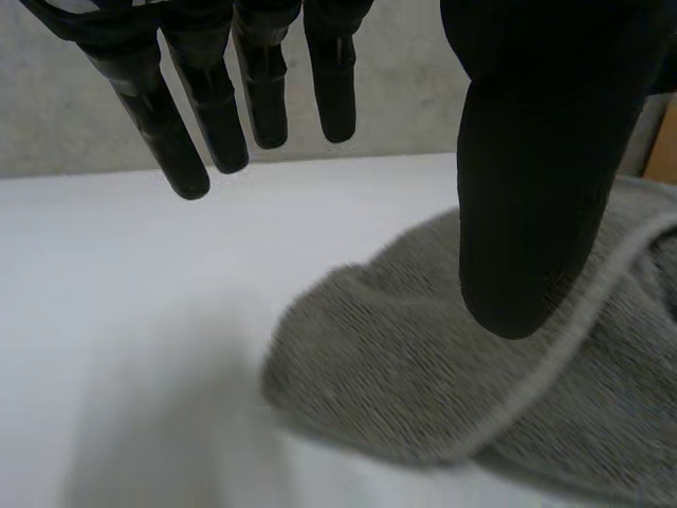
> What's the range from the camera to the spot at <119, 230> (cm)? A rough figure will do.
48 centimetres
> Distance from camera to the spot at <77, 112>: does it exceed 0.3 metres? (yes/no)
yes
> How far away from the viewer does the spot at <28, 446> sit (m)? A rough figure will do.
0.23 metres
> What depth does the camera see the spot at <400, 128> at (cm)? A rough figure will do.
84 centimetres
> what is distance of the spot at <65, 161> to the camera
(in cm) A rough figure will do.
63 centimetres
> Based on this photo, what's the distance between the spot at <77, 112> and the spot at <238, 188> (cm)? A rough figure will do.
26 centimetres
